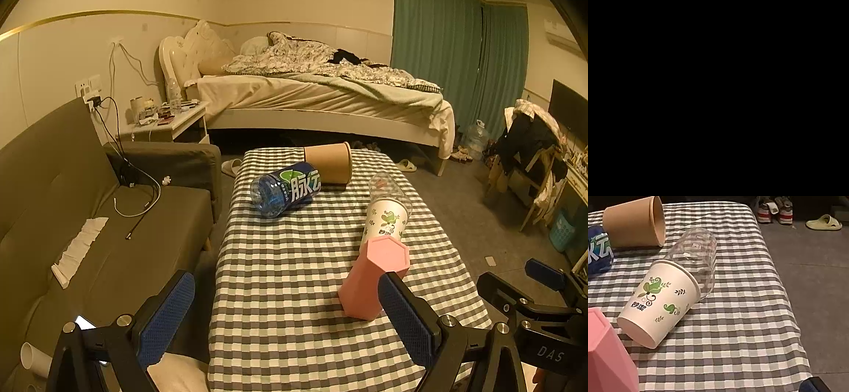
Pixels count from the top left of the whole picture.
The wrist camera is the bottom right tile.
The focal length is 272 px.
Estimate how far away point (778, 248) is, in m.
1.33
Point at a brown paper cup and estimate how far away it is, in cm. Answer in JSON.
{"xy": [634, 221], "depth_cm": 40.4}
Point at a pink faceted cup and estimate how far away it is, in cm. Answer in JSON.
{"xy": [597, 361], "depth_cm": 20.1}
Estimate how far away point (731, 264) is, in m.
0.41
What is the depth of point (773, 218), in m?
1.55
